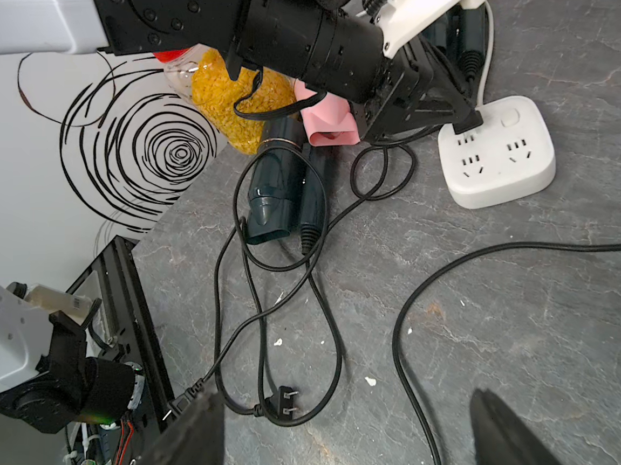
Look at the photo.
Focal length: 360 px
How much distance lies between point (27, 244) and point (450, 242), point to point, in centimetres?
68.7 cm

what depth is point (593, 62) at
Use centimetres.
33.2 cm

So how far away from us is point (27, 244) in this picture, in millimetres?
665 mm

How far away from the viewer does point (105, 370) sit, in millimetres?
456 mm

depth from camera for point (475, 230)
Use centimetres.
33.1 cm

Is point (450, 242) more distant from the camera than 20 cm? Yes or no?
yes

